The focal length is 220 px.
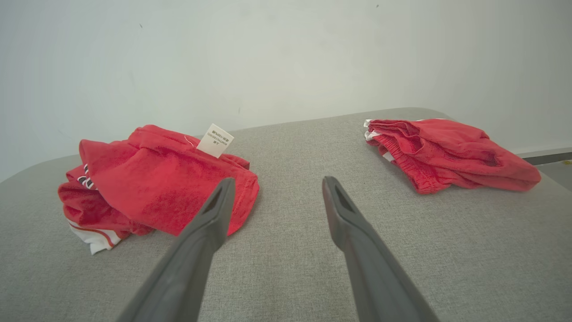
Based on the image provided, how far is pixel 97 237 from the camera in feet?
0.79

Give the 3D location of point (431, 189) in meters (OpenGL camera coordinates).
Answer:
(0.157, -0.013, -0.234)

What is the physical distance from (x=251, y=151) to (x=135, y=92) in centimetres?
46.9

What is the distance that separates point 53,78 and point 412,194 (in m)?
0.91

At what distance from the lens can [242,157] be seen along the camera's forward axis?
1.181ft

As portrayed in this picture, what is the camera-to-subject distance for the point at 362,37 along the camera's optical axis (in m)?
0.53

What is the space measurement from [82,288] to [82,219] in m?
0.07

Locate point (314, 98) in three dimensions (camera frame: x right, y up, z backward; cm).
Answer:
(7.6, 22.2, -61.1)

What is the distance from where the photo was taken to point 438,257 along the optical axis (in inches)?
7.53

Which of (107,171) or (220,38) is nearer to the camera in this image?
(107,171)

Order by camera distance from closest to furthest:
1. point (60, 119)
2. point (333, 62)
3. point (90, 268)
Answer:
point (90, 268), point (333, 62), point (60, 119)

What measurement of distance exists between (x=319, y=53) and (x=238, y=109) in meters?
0.26

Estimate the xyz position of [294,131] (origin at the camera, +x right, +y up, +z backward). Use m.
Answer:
(0.014, 0.090, -0.427)

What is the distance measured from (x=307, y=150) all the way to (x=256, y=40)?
36.3 cm

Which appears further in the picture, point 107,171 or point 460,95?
point 460,95

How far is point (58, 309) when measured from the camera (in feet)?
0.65

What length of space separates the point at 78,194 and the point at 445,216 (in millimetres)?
390

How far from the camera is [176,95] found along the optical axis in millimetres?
603

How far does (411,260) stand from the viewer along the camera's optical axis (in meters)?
0.19

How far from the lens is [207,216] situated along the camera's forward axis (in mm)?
83

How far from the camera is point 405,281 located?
6.0 cm

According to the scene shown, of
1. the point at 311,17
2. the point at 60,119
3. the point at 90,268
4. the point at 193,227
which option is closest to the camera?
the point at 193,227

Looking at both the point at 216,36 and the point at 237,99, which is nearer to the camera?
the point at 216,36
